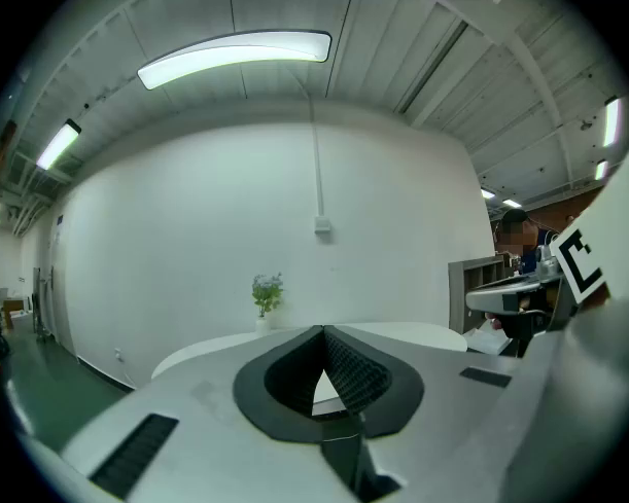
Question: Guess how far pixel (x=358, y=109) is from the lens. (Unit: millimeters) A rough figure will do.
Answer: 1077 mm.

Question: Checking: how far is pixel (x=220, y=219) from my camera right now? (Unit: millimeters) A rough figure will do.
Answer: 822 mm.

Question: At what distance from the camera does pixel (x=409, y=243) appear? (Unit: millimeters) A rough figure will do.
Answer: 950 mm.

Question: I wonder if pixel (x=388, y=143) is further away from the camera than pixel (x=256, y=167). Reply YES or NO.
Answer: YES.

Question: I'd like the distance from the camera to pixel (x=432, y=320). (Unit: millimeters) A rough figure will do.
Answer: 903 mm.

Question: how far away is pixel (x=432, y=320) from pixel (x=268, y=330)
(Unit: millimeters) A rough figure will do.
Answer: 1100 mm.

